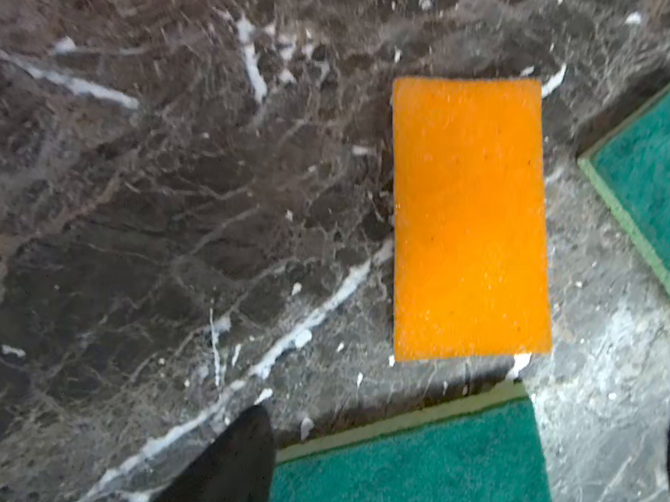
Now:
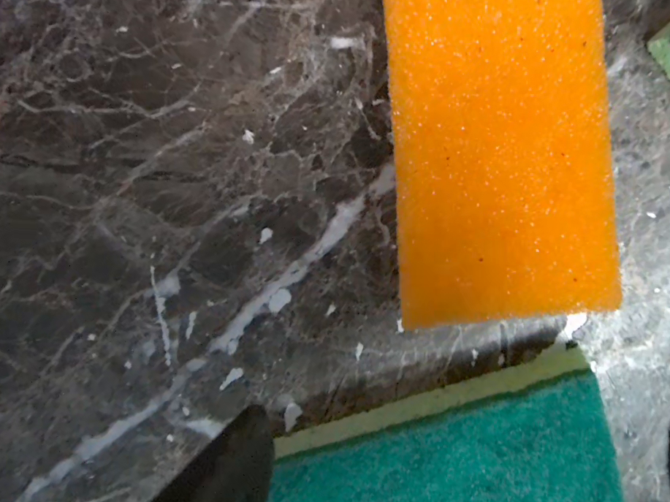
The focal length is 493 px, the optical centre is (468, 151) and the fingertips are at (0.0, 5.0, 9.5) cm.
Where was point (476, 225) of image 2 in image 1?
[450, 287]
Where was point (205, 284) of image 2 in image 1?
[249, 324]
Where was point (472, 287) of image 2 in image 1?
[445, 332]
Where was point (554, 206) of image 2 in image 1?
[505, 275]
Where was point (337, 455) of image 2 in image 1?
[342, 453]
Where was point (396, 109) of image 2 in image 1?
[397, 203]
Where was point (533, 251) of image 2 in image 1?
[490, 307]
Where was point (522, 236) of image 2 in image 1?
[482, 296]
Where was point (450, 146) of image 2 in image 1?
[434, 230]
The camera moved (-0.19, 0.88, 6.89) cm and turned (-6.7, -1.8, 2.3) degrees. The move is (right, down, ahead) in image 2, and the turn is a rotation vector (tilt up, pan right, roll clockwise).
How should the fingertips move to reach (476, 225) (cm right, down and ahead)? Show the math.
Same point in image 1: (450, 287)
Lens distortion: small
Corrected for the turn = (450, 287) rotated by (6.7, 1.8, -2.3) degrees = (470, 227)
Parallax in x = 470 - 476 = -6 px, too small to triangulate
Depth ~ 15.5 cm
Right of the camera = (x - centre x) * depth / focal length = (476 - 468) * 15.5 / 493 = 0.3 cm
Down from the camera = (y - centre y) * depth / focal length = (225 - 151) * 15.5 / 493 = 2.3 cm
From the fingertips = (right, down, depth) - fingertips = (0.3, 2.3, 15.5) - (0.0, 5.0, 9.5) = (0.3, -2.7, 6.0) cm
Between the fingers? no
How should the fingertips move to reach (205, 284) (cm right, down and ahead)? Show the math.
Same point in image 1: (249, 324)
Lens distortion: small
Corrected for the turn = (249, 324) rotated by (6.7, 1.8, -2.3) degrees = (280, 268)
Parallax in x = 280 - 205 = 75 px
Pixels from centre = 280 - 468 = -188 px
Depth = (focal length * move right - pixels from centre * move ahead) / parallax = (493 * (-0.19) - (-188) * 6.89) / 75 = (-93.67 - (-1295.32)) / 75 = 1201.65 / 75 = 16.0 cm
Right of the camera ~ -8.5 cm
Down from the camera ~ 4.1 cm
From the fingertips = (right, down, depth) - fingertips = (-8.5, 4.1, 16.0) - (0.0, 5.0, 9.5) = (-8.5, -0.9, 6.5) cm
Between the fingers? no
